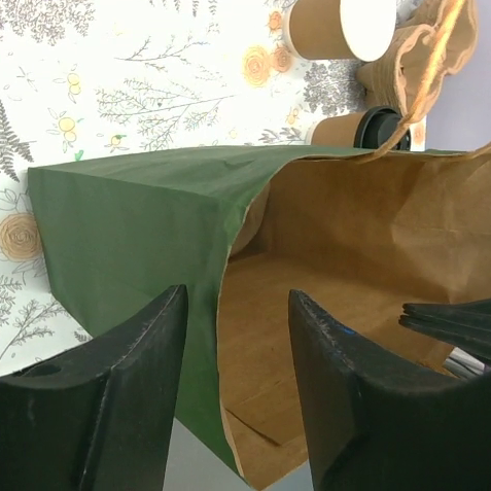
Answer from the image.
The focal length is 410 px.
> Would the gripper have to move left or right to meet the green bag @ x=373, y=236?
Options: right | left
right
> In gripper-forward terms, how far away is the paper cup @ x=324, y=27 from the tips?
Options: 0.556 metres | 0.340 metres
0.340 metres
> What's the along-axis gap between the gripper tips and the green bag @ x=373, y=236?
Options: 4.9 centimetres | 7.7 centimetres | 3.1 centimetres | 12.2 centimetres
12.2 centimetres
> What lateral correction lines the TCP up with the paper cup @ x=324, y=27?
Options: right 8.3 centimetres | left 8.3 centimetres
right 8.3 centimetres
